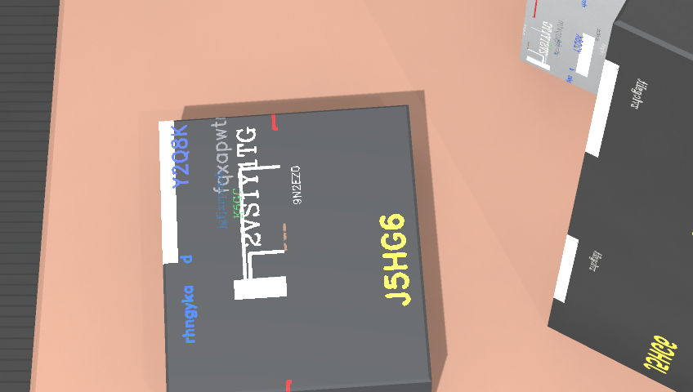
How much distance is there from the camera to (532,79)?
59.8 centimetres

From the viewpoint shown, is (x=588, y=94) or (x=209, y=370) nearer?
(x=209, y=370)

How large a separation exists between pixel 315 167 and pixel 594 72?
3.63 inches

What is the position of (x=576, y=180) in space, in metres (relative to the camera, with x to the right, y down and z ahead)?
(0.069, -0.005, 0.584)

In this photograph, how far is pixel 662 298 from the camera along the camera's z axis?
504 millimetres

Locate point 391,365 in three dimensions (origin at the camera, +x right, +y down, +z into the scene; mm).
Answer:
(12, 46, 531)

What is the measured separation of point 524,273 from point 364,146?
2.43 inches

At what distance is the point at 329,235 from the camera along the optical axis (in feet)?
1.79

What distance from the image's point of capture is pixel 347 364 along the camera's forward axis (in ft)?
1.74

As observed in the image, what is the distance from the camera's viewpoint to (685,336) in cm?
51.7

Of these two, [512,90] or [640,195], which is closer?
[640,195]

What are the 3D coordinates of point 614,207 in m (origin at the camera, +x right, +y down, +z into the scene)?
(0.065, 0.003, 0.471)

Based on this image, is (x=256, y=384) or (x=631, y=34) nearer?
(x=631, y=34)

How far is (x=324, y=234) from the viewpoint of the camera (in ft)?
1.79

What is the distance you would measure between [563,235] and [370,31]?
9.0cm

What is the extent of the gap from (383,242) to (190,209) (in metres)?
0.06

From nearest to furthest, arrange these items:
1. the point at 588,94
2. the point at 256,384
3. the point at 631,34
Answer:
the point at 631,34 < the point at 256,384 < the point at 588,94

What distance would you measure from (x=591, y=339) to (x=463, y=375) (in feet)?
0.12

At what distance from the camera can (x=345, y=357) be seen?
1.746 feet

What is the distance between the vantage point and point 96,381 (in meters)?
0.56

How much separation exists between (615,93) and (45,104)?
1129 millimetres

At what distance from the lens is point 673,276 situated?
48.8 cm

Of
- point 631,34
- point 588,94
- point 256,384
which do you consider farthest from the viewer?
point 588,94
